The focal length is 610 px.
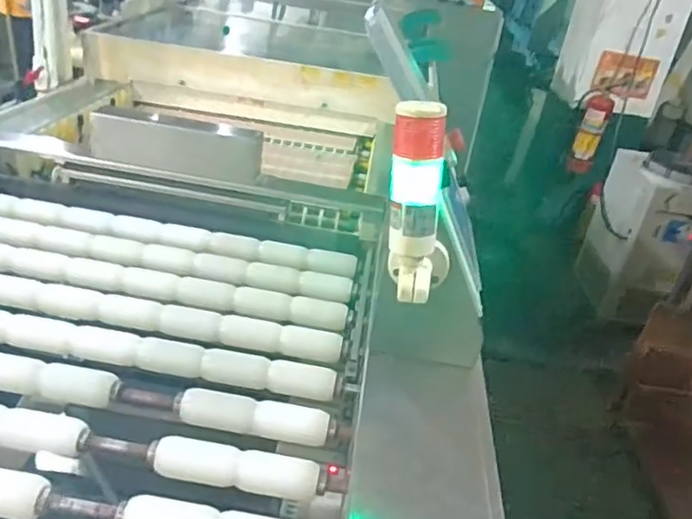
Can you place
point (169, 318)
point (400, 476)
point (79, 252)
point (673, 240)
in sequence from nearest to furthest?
1. point (400, 476)
2. point (169, 318)
3. point (79, 252)
4. point (673, 240)

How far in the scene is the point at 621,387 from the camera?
77.09 inches

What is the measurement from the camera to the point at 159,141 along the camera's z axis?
3.531 feet

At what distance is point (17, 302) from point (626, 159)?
7.657 ft

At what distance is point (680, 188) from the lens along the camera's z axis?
2.283 m

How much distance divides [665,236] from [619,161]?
40.6 centimetres

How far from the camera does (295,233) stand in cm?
111.3

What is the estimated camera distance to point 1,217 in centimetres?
106.3

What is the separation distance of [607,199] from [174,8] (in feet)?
6.326

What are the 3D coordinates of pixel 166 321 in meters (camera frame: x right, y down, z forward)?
(-0.263, 0.091, 0.891)

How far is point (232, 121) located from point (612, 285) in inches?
68.25

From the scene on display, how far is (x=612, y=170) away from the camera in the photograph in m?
2.616

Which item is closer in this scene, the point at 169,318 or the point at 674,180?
the point at 169,318

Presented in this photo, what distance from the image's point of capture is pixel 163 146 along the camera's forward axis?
3.543 ft

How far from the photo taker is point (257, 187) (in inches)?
44.27

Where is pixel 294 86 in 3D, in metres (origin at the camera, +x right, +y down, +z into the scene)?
(-0.134, -0.452, 1.587)

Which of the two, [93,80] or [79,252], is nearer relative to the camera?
[79,252]

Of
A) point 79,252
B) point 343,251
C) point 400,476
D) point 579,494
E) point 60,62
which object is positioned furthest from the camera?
point 579,494

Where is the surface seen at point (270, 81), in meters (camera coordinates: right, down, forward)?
(-0.198, -0.464, 1.591)

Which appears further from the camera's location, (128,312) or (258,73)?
(258,73)

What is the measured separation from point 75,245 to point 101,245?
44 millimetres

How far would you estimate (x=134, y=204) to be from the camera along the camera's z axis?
44.08 inches

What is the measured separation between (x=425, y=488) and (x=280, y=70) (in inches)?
47.91
